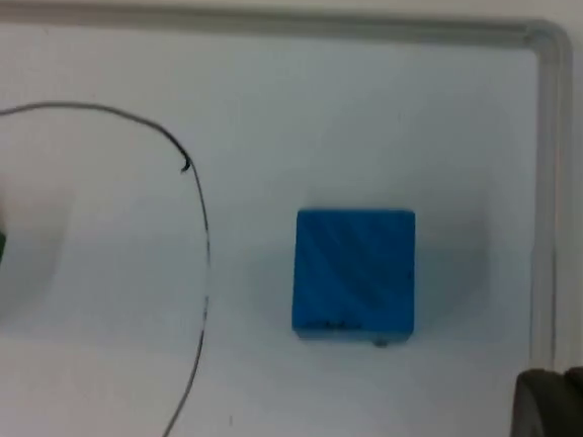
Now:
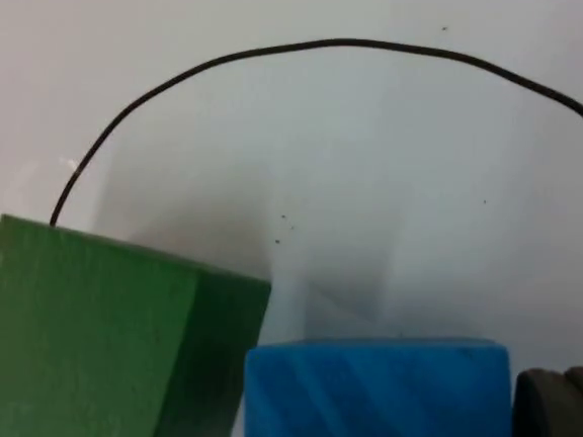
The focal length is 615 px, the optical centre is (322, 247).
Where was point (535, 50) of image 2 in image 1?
[136, 103]
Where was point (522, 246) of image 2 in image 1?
[134, 196]
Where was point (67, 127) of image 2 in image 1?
out of view
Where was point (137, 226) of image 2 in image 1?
out of view
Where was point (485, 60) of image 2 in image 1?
[112, 109]
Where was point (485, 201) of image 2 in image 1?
[115, 177]
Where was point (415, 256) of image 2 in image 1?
[82, 209]
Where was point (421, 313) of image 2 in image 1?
[86, 236]
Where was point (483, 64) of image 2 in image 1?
[111, 111]
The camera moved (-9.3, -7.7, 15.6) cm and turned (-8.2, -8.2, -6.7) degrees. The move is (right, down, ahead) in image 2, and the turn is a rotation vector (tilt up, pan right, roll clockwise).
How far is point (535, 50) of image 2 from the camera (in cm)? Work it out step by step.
Same point in image 1: (136, 103)
Lens distortion: small
With the camera's turn undone = (136, 103) rotated by (8.2, 8.2, 6.7) degrees = (246, -4)
Disparity in x = 246 - 535 = -289 px
Pixels from centre = 246 - 322 = -76 px
Depth = (focal length * move right - pixels from centre * move ahead) / disparity = (615 * (-9.3) - (-76) * 15.6) / (-289) = (-5719.5 - (-1185.6)) / (-289) = -4533.9 / (-289) = 15.7 cm
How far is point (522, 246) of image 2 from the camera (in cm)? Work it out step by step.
Same point in image 1: (134, 196)
Lens distortion: small
With the camera's turn undone = (134, 196) rotated by (8.2, 8.2, 6.7) degrees = (236, 92)
Disparity in x = 236 - 522 = -286 px
Pixels from centre = 236 - 322 = -86 px
Depth = (focal length * move right - pixels from centre * move ahead) / disparity = (615 * (-9.3) - (-86) * 15.6) / (-286) = (-5719.5 - (-1341.6)) / (-286) = -4377.9 / (-286) = 15.3 cm
